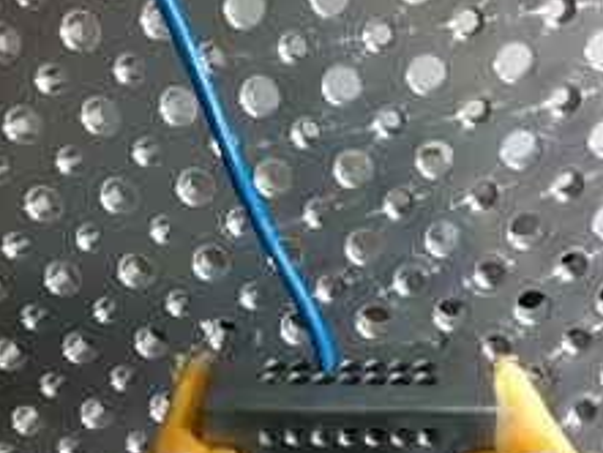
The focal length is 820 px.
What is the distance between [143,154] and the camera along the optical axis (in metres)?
0.21

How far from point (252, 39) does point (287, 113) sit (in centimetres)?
1.9

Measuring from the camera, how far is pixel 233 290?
0.21 meters

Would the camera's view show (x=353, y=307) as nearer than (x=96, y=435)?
Yes

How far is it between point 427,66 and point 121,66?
0.239ft

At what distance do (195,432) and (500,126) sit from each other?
0.11 meters

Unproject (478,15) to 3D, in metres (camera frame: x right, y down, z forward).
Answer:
(0.040, -0.048, 0.189)

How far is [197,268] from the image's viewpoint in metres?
0.21

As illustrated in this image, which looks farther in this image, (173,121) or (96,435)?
(96,435)

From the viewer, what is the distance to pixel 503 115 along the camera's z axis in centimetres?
19.3

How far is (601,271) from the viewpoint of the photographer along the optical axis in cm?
19.9

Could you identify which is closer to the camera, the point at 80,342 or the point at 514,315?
the point at 514,315

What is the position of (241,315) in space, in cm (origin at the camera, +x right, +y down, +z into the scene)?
(-1.6, 2.3, 21.5)

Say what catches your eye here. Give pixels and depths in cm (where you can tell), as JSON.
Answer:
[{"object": "grey connector", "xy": [347, 432], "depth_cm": 11.0}, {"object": "blue cable", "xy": [225, 154]}]

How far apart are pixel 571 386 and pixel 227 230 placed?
9.7 centimetres

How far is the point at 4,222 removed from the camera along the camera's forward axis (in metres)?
0.22

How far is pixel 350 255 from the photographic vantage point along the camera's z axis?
206mm

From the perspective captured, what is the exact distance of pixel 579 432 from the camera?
0.21 meters
